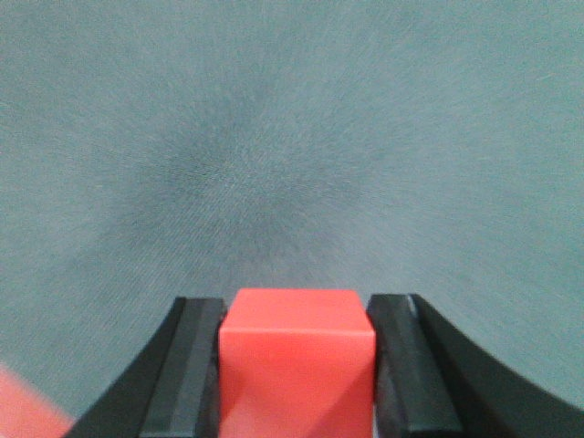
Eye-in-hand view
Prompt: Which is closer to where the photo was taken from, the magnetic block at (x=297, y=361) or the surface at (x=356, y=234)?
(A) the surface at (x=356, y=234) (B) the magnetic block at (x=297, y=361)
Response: (B)

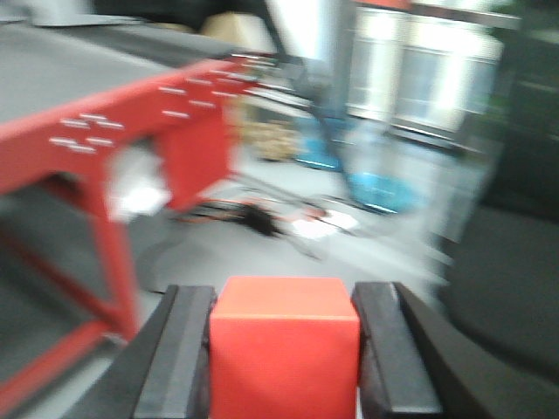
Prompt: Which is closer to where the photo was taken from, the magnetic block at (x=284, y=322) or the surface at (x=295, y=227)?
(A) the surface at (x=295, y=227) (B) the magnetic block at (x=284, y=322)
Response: (B)

